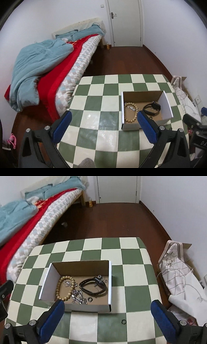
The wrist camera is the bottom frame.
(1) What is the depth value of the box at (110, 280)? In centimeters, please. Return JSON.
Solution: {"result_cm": 23.4}
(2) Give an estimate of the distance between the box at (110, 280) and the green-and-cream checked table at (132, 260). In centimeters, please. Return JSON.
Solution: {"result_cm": 16.2}
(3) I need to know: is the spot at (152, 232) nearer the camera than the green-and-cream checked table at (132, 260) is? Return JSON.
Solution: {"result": false}
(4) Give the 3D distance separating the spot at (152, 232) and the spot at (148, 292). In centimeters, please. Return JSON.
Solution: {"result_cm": 120.0}
